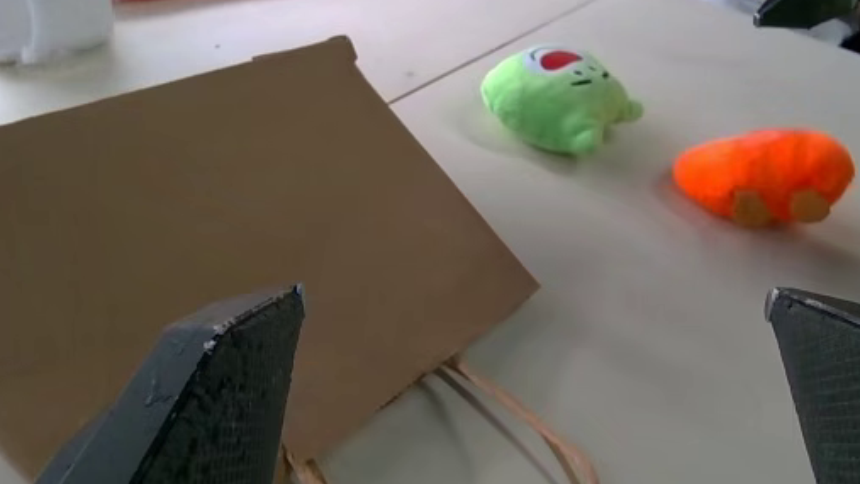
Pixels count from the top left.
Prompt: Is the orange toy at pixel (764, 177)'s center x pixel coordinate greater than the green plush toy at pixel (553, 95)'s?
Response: yes

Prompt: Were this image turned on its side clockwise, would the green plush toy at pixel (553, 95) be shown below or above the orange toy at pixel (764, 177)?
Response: above

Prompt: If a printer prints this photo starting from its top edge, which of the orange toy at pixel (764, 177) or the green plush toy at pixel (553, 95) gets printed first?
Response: the green plush toy

